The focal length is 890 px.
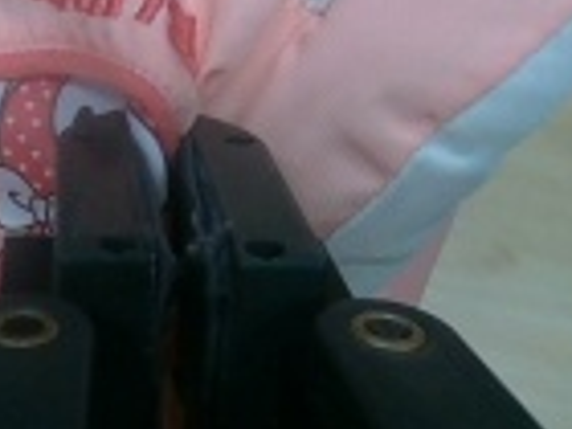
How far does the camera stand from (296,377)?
0.081 m

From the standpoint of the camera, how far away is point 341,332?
75 mm

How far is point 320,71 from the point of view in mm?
119

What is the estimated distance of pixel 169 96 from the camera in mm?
117

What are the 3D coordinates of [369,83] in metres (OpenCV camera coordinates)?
(0.010, -0.017, 0.117)

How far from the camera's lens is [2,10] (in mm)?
115

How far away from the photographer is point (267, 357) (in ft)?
0.265

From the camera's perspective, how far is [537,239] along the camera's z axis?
1.102ft

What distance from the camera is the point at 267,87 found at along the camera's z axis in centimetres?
12.3

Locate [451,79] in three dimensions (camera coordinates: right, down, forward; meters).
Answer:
(0.019, -0.016, 0.114)

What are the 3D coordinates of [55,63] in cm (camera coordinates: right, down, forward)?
(-3.0, -2.0, 11.3)

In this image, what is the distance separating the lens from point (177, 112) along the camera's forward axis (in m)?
0.118
